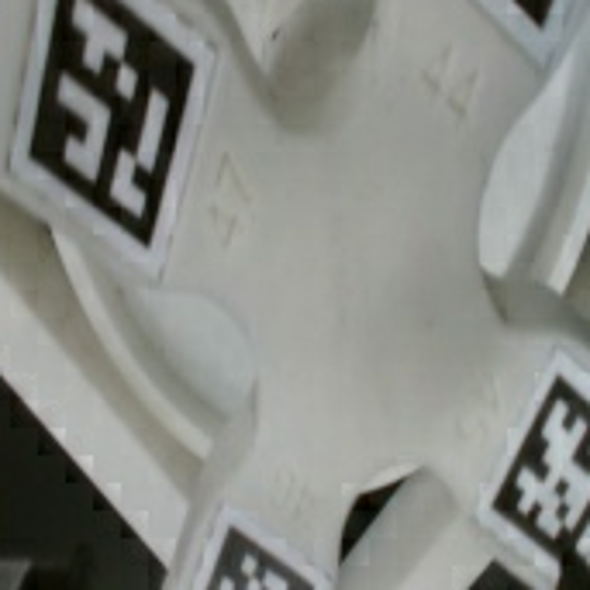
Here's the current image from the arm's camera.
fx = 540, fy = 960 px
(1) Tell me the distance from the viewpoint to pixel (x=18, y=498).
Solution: around 24.3 cm
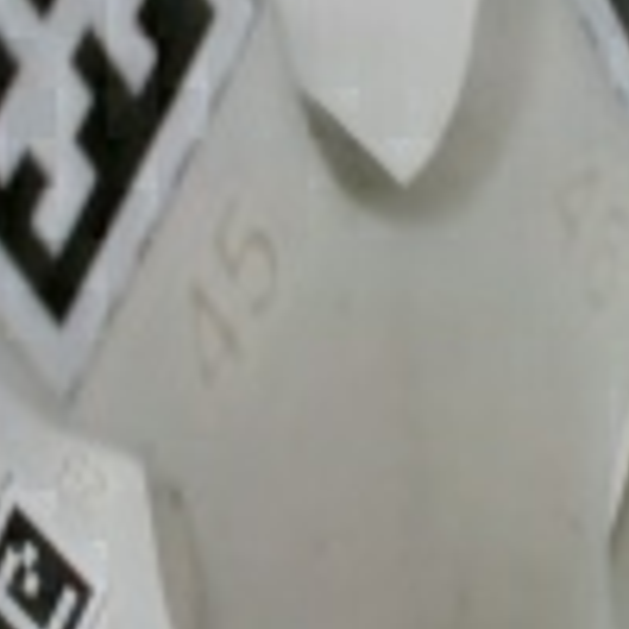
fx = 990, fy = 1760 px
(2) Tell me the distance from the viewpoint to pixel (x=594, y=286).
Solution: around 10.0 cm
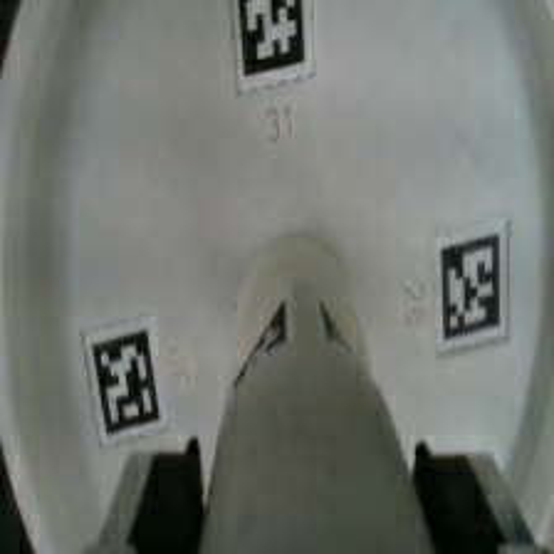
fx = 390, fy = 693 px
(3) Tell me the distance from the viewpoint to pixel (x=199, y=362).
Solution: around 14.1 cm
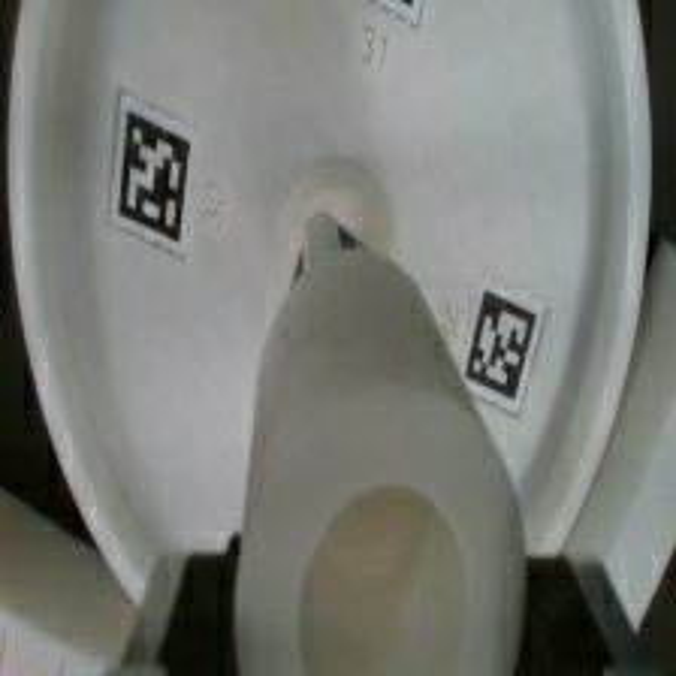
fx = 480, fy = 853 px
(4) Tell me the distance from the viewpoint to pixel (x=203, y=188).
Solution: around 15.9 cm
